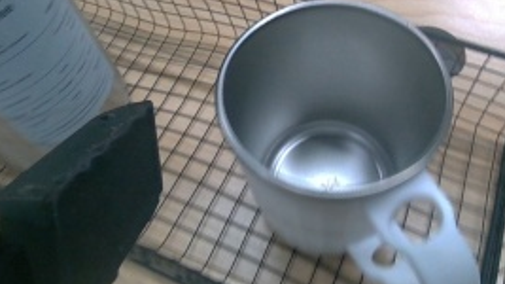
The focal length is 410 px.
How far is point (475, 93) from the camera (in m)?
0.268
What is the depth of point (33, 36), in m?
0.181
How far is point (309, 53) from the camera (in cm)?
19.2
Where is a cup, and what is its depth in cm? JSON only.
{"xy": [333, 91], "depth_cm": 21.0}
